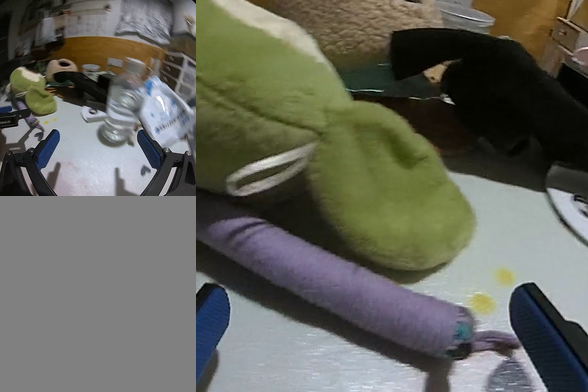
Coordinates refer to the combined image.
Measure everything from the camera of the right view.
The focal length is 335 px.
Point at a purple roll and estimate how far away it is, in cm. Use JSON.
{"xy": [326, 281], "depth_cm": 13.7}
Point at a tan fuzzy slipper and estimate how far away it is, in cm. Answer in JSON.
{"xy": [353, 6], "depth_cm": 23.6}
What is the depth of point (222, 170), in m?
0.125
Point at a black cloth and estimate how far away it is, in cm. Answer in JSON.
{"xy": [522, 102], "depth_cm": 23.0}
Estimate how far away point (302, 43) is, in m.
0.145
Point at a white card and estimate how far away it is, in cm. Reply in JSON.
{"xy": [587, 213], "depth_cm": 23.1}
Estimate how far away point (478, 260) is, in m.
0.191
